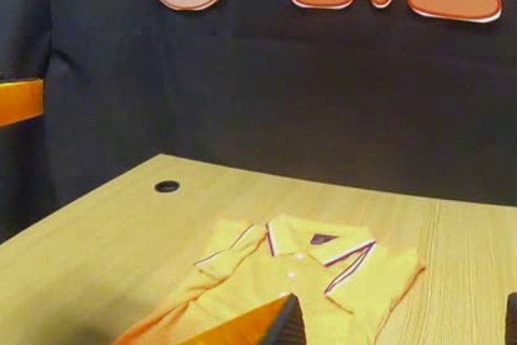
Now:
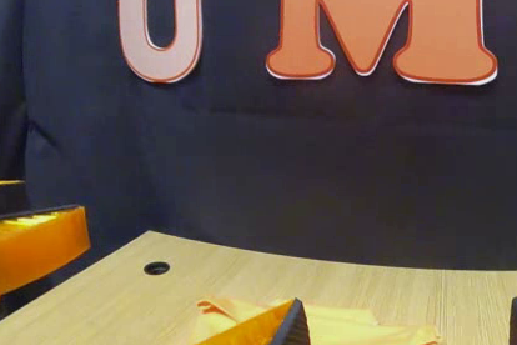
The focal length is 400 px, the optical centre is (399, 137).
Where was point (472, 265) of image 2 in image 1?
[465, 197]
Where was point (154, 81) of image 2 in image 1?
[180, 9]
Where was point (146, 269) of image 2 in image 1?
[157, 187]
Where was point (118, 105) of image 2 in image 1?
[142, 31]
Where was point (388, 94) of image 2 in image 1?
[401, 26]
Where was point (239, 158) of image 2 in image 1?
[256, 82]
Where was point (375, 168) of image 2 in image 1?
[382, 95]
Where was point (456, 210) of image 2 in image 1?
[453, 140]
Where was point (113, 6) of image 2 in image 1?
out of view
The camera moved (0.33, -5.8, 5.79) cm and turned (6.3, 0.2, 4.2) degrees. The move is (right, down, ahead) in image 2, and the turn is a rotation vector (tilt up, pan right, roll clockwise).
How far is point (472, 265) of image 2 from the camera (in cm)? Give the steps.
In image 1: (465, 197)
Lens distortion: too large to triangulate
Estimated depth ≈ 66.3 cm
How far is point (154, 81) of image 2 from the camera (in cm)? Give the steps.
In image 1: (180, 9)
Lens distortion: too large to triangulate
Estimated depth ≈ 63.7 cm
